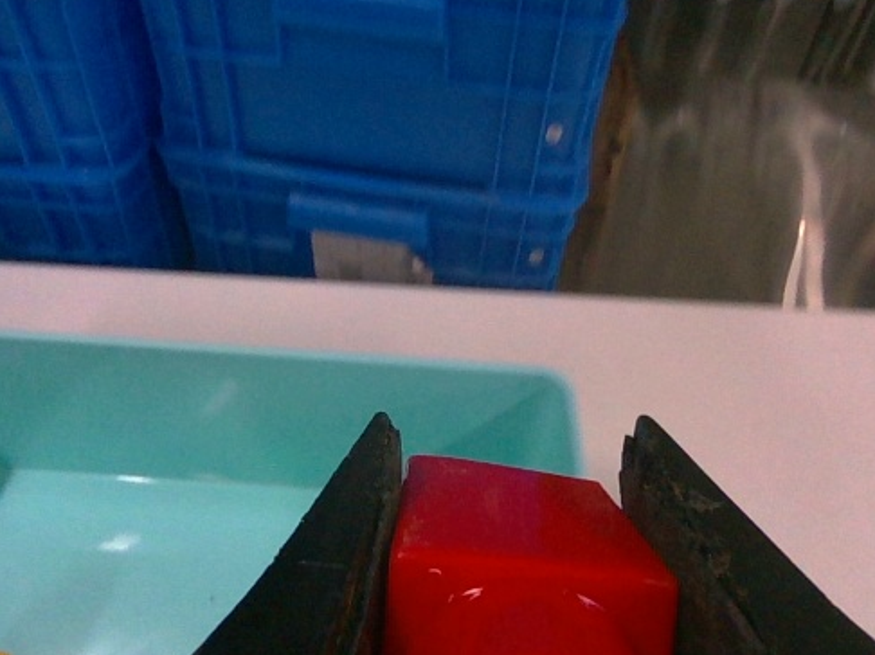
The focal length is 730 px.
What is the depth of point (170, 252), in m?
0.598
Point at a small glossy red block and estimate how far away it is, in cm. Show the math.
Pixel: (528, 589)
Endpoints: (389, 574), (670, 574)
Size in the image = 670 - 389 = 281 px
Actual size: about 3.1 cm
Distance = focal length * actual size / size in the image = 730 * 3.1 / 281 = 8.1 cm
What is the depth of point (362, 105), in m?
0.484
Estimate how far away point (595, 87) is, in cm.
46.6
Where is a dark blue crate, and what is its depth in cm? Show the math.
Pixel: (256, 215)
Endpoints: (182, 208), (563, 250)
Size in the image = sqrt((563 - 182)^2 + (250 - 208)^2) = 383 px
Actual size: about 29.7 cm
Distance = focal length * actual size / size in the image = 730 * 29.7 / 383 = 56.6 cm
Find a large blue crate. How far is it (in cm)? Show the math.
Pixel: (440, 71)
Endpoints: (150, 35), (623, 13)
Size in the image = sqrt((623 - 150)^2 + (35 - 13)^2) = 474 px
Actual size: about 30.1 cm
Distance = focal length * actual size / size in the image = 730 * 30.1 / 474 = 46.4 cm
